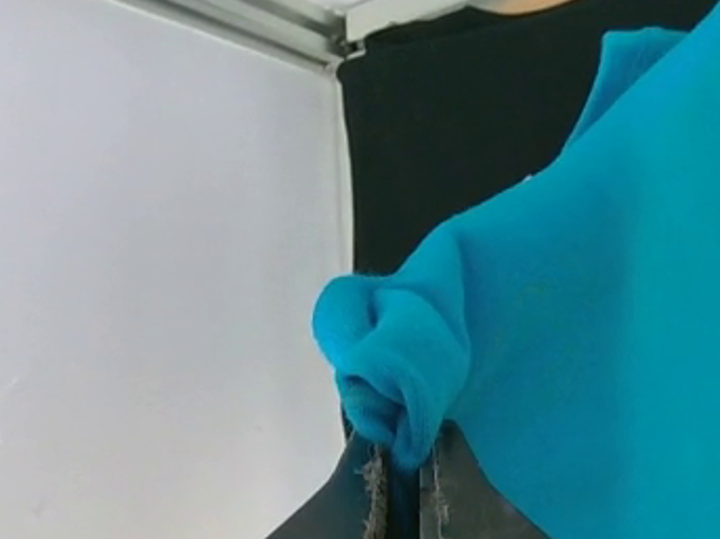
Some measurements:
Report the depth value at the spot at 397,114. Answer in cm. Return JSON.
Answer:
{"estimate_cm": 44.7}
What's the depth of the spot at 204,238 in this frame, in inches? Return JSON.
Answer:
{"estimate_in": 18.5}
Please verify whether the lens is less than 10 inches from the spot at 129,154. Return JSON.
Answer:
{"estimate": false}
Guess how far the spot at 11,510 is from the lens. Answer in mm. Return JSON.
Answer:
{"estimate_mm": 371}
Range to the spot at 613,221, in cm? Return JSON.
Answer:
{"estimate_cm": 20.3}
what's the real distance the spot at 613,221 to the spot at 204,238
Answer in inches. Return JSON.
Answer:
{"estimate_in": 12.1}
